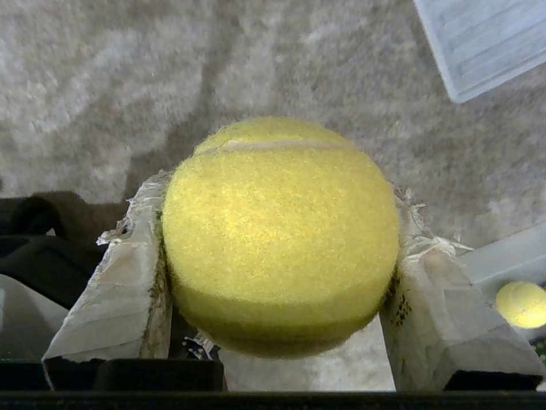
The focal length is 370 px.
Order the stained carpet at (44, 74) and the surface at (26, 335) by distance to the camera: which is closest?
the surface at (26, 335)
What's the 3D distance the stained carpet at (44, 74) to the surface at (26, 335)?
approx. 34.8 cm
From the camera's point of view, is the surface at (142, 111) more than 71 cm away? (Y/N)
N
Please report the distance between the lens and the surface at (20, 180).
approx. 50.9 cm
